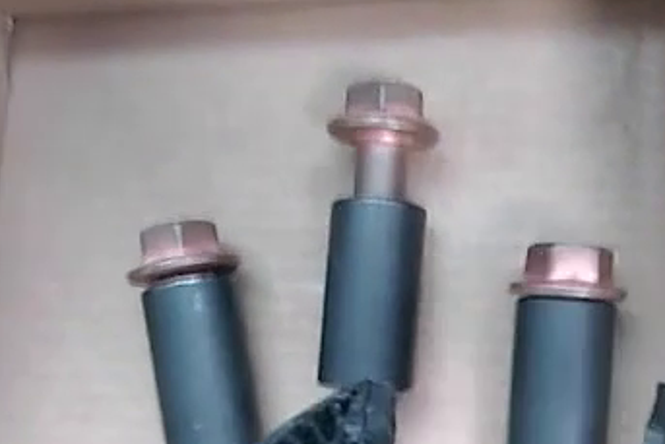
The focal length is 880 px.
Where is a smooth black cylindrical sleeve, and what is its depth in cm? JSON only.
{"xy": [565, 336], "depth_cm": 14.8}
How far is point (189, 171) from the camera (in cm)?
17.7
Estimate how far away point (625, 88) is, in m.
0.16
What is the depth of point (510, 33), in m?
0.17
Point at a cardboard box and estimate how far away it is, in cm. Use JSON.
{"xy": [61, 68], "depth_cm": 18.2}
